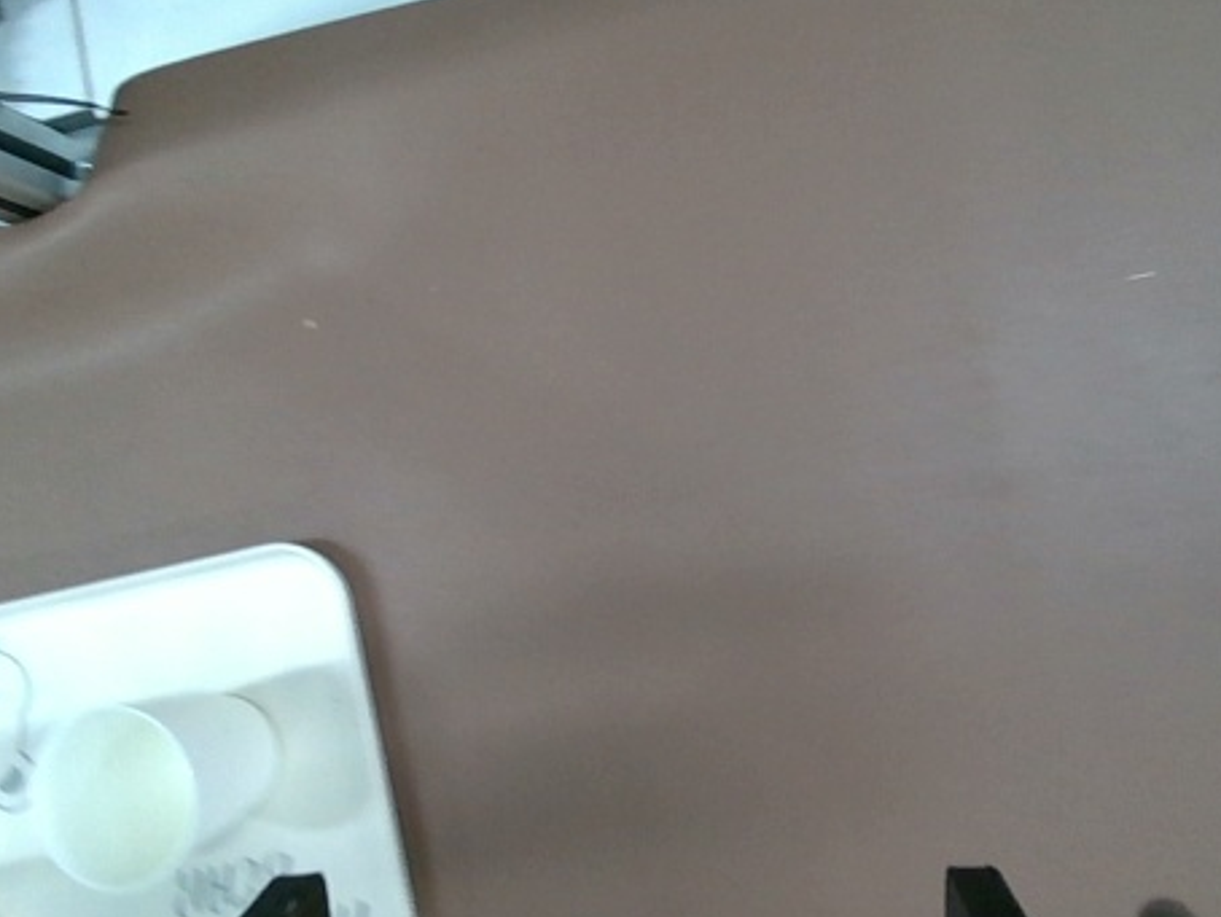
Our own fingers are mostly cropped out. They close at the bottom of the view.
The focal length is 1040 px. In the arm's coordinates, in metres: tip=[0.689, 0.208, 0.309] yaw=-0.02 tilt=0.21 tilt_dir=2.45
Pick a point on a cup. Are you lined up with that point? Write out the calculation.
Cup: pixel (141, 783)
Going straight down, the gripper lands at: (791, 651)
Error right in the image ≈ -0.273 m
Error up in the image ≈ -0.051 m
Image right, in the arm's axes = (cos(yaw), sin(yaw)) = (cos(-0.02), sin(-0.02)) = (1.000, -0.020)
Image up, in the arm's axes = (-sin(yaw), cos(yaw)) = (0.020, 1.000)
Move = error right × image right + error up × image up = -0.273 × (1.000, -0.020) + (-0.051) × (0.020, 1.000) = (-0.274, -0.046) m
Target = tip + move = (0.689, 0.208) + (-0.274, -0.046) = (0.415, 0.162) m
Length of the move = √((-0.274)² + (-0.046)²) = 0.278 m
Lined up (within 0.02 m)? 0.278 ≥ 0.02, so no
